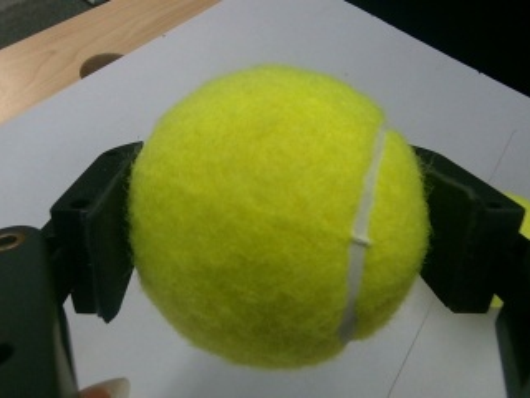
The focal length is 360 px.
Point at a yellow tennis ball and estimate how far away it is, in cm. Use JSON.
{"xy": [277, 216], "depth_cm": 4.8}
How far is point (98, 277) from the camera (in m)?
0.08
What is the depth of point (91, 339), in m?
0.19
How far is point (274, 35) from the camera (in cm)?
35.5
